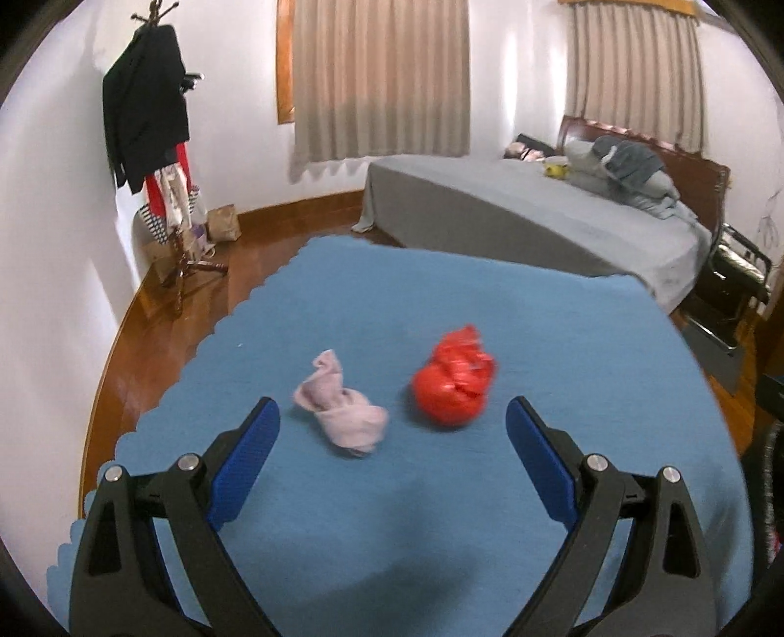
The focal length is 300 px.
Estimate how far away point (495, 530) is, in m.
0.147
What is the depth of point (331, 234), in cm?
196.8
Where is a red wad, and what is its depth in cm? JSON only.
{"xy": [455, 386], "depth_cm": 20.2}
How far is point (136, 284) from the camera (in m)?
1.122
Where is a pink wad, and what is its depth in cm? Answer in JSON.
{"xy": [340, 404], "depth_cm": 19.8}
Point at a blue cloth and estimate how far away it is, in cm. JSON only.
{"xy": [441, 313], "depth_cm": 33.1}
